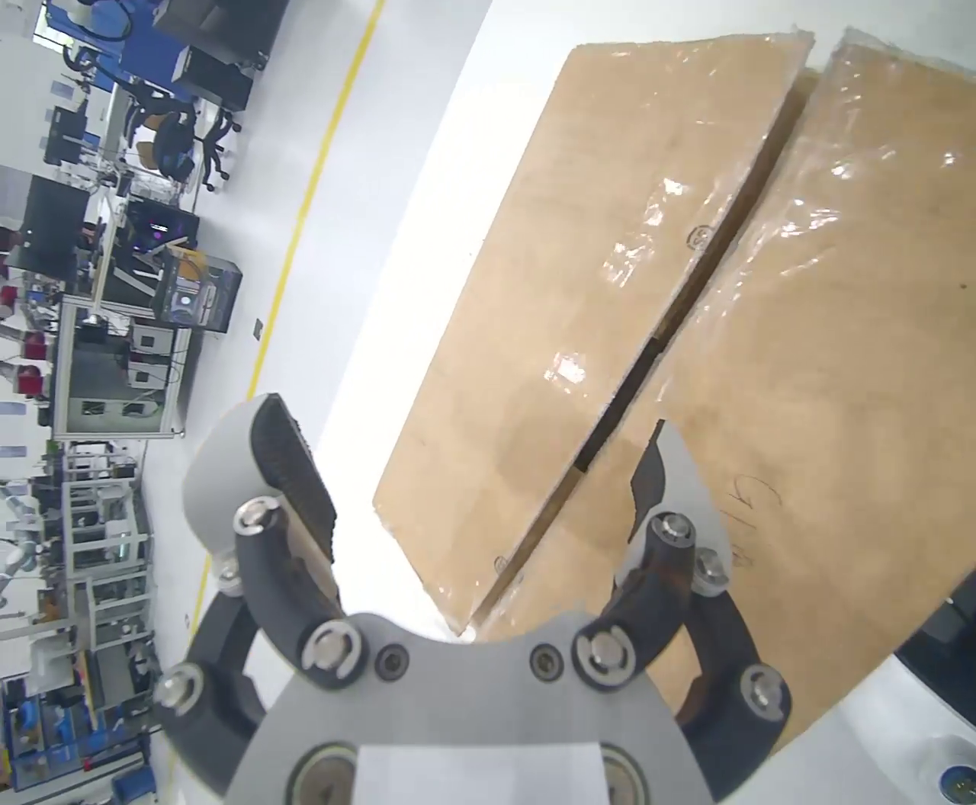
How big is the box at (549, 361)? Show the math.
True span ≈ 32.2 cm
Endpoints: (439, 607), (694, 42)
Apparent span = √((694 − 439)² + (607 − 42)²) = 620 px
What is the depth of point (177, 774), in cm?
320.9
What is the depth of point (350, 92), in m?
1.74
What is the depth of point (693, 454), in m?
0.14
